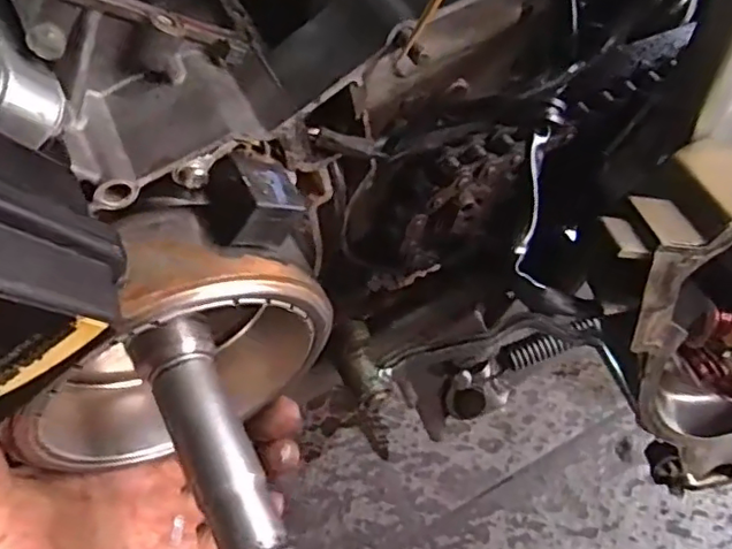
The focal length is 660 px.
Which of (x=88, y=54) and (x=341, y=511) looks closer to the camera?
(x=88, y=54)

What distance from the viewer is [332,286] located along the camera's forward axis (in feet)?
1.020

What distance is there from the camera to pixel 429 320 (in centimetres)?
37.9

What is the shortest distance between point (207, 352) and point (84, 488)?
0.075m

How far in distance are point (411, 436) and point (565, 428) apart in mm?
150

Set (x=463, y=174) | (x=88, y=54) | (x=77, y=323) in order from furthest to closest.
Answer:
(x=463, y=174), (x=88, y=54), (x=77, y=323)

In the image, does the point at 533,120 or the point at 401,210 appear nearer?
the point at 533,120

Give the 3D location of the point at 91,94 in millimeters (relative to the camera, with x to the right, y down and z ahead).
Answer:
(-88, -58, 216)

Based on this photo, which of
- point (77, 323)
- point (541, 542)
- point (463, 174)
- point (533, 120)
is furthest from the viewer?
point (541, 542)

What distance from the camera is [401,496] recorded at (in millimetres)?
623

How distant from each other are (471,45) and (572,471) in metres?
0.497

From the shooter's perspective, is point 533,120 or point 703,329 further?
point 703,329

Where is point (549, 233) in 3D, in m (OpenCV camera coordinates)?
(0.086, -0.020, 0.306)

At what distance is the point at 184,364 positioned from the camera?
0.789 feet

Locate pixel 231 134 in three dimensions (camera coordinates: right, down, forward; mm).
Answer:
(-41, -44, 206)

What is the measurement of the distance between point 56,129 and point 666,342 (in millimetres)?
216

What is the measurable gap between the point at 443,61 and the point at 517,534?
0.494 meters

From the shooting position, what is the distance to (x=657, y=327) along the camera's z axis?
23.1 cm

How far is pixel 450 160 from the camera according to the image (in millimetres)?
258

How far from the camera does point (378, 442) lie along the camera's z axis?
650mm

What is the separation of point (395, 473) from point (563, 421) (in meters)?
0.171

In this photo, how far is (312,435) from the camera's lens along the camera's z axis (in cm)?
65.8

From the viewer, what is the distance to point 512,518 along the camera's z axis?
23.88 inches
